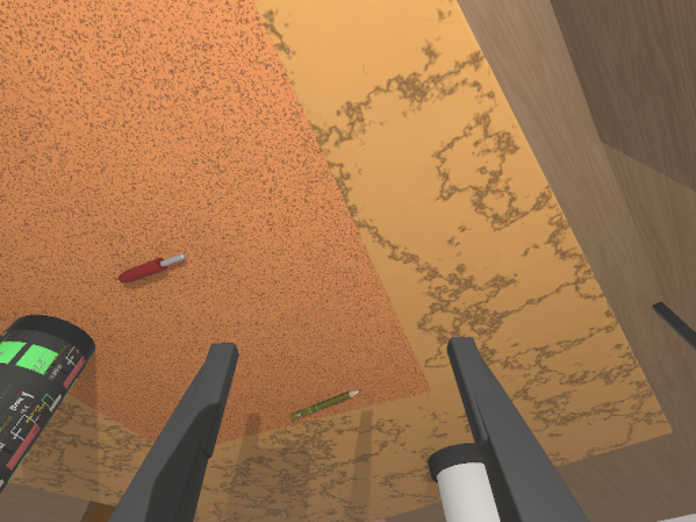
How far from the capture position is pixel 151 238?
22.1 centimetres

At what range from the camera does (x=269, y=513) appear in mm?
566

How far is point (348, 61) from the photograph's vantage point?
0.538ft

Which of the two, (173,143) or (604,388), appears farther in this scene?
(604,388)

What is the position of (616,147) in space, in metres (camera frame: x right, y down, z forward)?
(0.613, -0.259, 0.766)

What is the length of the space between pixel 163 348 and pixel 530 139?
0.87 m

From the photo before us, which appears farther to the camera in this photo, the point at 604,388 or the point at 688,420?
the point at 688,420

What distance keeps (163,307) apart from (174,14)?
19.5 centimetres

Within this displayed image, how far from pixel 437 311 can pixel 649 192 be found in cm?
100.4

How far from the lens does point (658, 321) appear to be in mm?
1250

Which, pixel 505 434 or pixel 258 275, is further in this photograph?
pixel 258 275

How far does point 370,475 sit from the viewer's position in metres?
0.48

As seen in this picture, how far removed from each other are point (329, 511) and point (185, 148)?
2.064 ft

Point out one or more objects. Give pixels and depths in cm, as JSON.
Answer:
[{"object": "plug", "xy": [148, 268], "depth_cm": 22.5}, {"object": "pencil", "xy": [324, 404], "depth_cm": 34.8}]

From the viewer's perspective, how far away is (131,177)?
0.20 meters

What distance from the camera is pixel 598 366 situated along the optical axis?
0.34m

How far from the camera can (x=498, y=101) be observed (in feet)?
0.58

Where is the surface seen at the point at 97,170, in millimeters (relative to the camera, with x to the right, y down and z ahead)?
(-143, -52, 192)
